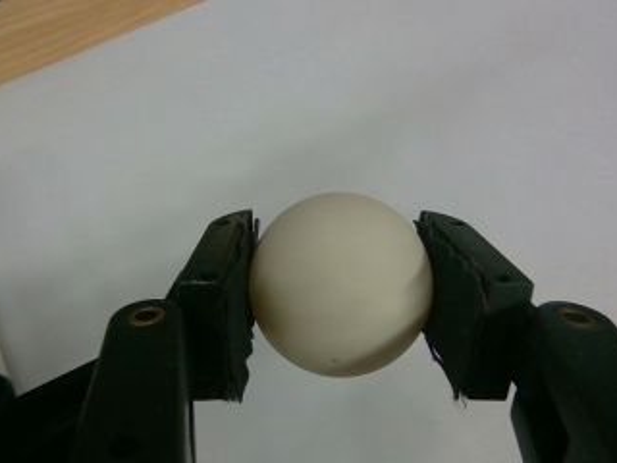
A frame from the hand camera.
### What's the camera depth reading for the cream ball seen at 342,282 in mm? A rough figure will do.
82 millimeters

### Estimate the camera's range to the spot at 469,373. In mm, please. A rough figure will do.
76 millimeters

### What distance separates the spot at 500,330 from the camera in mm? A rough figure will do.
74 millimeters

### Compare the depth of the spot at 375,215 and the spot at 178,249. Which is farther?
the spot at 178,249

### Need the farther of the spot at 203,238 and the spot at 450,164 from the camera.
the spot at 450,164

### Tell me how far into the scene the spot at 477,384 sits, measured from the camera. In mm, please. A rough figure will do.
77 millimeters

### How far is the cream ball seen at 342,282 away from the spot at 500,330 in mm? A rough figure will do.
29 millimeters

